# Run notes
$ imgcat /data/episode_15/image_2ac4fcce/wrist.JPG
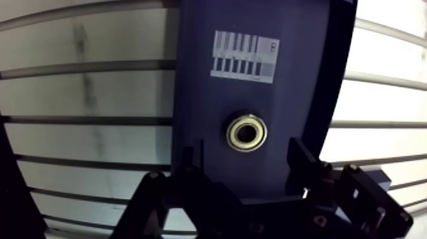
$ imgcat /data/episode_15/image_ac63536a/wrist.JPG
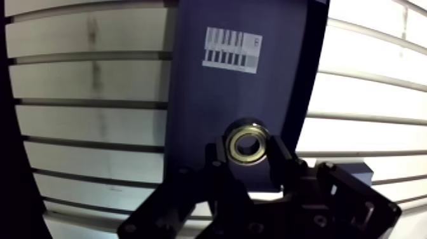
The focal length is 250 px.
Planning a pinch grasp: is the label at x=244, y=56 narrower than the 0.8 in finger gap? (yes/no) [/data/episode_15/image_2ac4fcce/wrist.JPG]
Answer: No.
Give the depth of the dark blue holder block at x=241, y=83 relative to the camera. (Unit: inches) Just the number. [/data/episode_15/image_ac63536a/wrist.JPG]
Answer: 8.8
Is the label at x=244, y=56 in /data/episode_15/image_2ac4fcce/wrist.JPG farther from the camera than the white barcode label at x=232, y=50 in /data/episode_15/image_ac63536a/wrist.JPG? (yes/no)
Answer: No.
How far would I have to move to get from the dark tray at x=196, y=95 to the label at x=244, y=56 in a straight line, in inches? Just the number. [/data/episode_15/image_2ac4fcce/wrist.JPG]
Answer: 1.9
